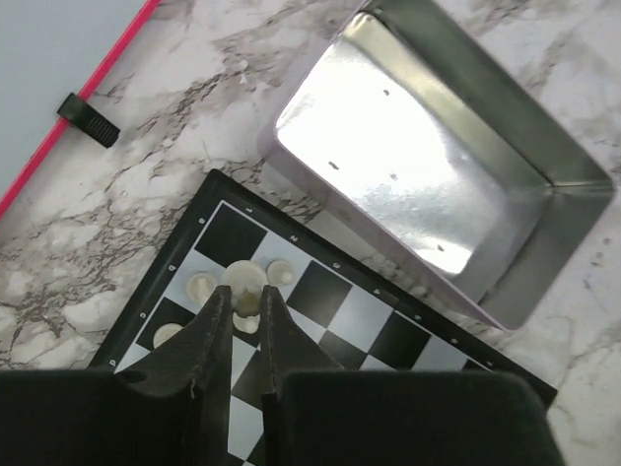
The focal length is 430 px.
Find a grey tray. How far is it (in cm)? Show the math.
Location: (408, 133)
Edge pixels: (316, 54), (569, 257)
Size in pixels = sqrt((569 - 316)^2 + (257 - 54)^2) = 324 px
Real size: about 19.9 cm
Distance from the camera = focal length * real size / size in pixels = 430 * 19.9 / 324 = 26.4 cm
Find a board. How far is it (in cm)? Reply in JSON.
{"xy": [368, 322], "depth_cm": 26.8}
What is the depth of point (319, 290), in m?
0.26
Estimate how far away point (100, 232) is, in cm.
25.2
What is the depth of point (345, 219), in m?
0.26
